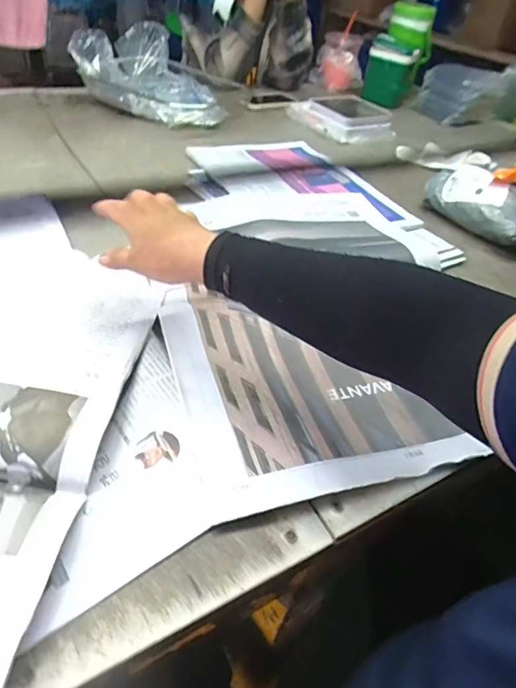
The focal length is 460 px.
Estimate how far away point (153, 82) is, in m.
0.975
